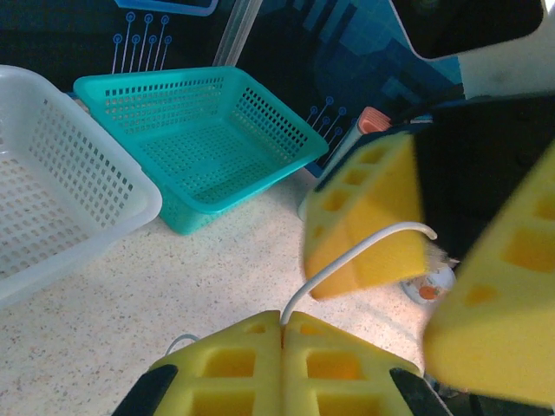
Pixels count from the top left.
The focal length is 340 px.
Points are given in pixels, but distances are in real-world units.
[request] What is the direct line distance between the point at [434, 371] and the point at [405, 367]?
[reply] 0.3 inches.
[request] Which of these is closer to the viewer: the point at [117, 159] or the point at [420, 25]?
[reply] The point at [420, 25].
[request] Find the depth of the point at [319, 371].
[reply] 2.8 inches.
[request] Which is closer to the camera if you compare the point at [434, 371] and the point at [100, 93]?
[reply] The point at [434, 371].
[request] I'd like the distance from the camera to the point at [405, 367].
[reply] 2.5 inches.
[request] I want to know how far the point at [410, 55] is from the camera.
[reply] 24.0 inches.
